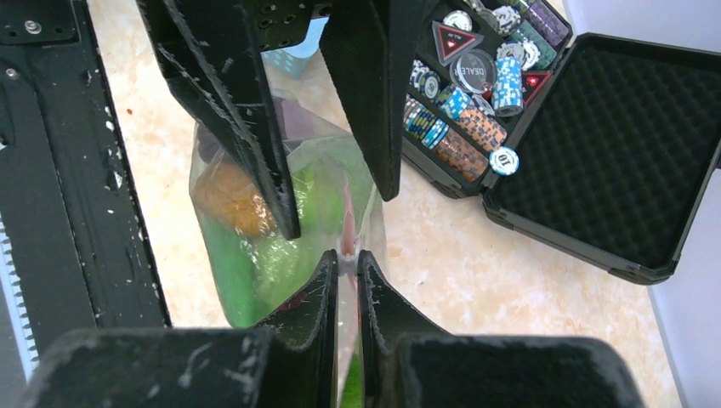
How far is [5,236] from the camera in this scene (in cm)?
36.3

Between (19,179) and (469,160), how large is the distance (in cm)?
49.4

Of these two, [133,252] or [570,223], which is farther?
[570,223]

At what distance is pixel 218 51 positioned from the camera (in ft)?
0.311

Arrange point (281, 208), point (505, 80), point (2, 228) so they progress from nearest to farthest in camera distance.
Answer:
1. point (281, 208)
2. point (2, 228)
3. point (505, 80)

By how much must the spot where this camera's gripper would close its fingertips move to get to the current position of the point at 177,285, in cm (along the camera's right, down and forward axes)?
(-20.2, 6.8, 26.1)

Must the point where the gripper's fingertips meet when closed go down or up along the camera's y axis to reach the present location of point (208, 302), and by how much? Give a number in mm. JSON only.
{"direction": "down", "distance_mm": 88}

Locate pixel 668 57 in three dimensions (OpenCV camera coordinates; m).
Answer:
(0.431, -0.209, 0.508)

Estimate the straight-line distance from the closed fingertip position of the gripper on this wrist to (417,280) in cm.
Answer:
36.5

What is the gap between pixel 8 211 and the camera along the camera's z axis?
1.197 ft

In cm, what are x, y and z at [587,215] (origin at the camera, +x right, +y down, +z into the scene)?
(27.9, 1.1, 44.8)

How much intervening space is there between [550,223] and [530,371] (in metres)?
0.478

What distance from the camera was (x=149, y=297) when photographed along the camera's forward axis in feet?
1.306

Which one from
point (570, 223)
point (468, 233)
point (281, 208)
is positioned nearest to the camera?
point (281, 208)

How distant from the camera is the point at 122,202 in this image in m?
0.401

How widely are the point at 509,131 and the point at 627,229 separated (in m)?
0.185

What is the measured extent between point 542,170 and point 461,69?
0.172m

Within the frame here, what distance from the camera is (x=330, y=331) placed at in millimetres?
73

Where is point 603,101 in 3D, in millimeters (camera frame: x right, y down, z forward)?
(342, -148, 513)

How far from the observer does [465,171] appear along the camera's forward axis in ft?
1.528

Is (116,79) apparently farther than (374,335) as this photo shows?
Yes

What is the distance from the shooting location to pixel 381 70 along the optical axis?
0.404ft

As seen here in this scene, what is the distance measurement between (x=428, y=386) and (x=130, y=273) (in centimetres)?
44.8

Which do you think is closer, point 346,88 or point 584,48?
point 346,88

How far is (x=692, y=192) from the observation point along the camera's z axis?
0.416 m

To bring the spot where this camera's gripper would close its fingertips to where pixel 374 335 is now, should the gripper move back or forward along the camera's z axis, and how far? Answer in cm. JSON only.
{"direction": "back", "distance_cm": 7.7}

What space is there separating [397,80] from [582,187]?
0.436 metres
